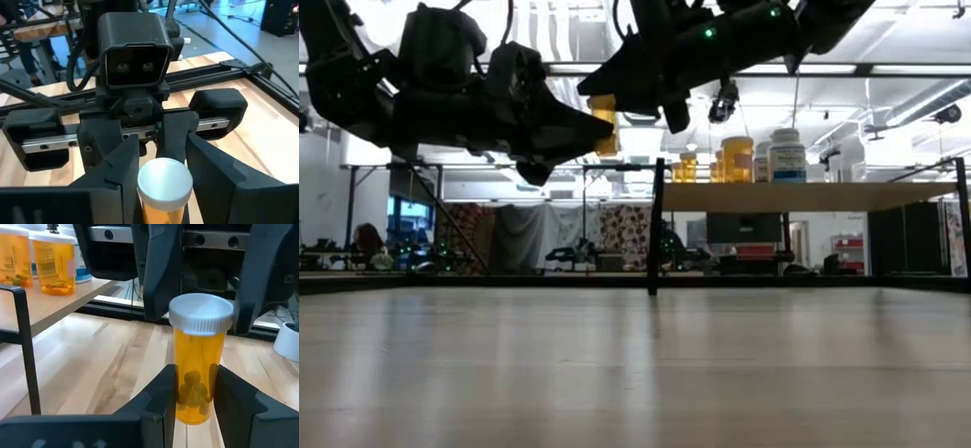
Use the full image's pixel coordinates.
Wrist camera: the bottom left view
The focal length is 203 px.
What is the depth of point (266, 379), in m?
0.420
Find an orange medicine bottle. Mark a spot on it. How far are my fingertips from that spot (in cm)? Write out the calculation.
Where the fingertips would meet: pixel (194, 373), depth ~ 11.0 cm
Orange medicine bottle: pixel (200, 364), depth ~ 8.3 cm
Ahead = object depth - fingertip depth = 8.3 - 11.0 = -2.7 cm
Right of the fingertips ~ 0.0 cm
Down from the fingertips ~ -0.8 cm
Total distance = sqrt(ahead**2 + right**2 + down**2) = sqrt((-2.7)**2 + 0.0**2 + (-0.8)**2) = 2.8 cm
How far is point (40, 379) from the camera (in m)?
0.319
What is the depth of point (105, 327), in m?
0.516
